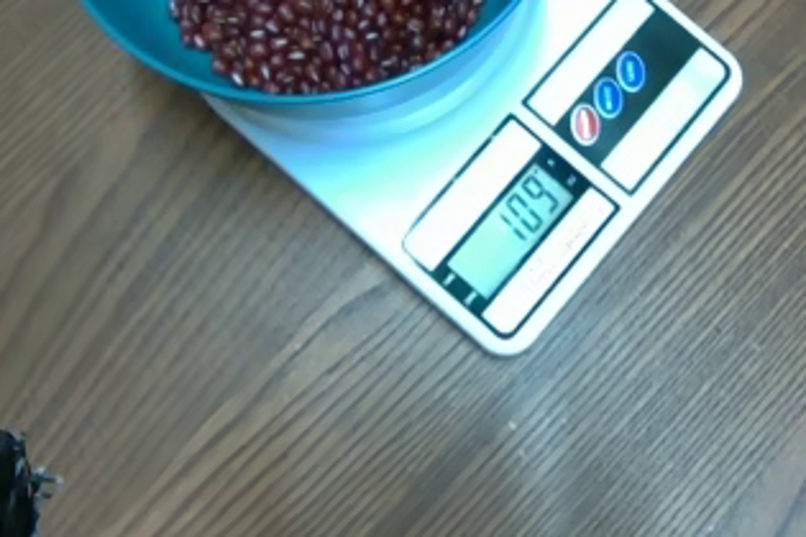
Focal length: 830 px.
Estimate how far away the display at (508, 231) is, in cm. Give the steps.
Actual size ≈ 5.3 cm
Edge pixels: (466, 283), (554, 177)
Size in the image = √((554 - 466)² + (283 - 177)²) = 138 px
Depth = focal length · actual size / size in the image = 830 · 5.3 / 138 = 31.9 cm
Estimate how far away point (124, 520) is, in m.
0.308
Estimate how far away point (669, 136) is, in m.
0.323
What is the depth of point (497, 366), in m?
0.318
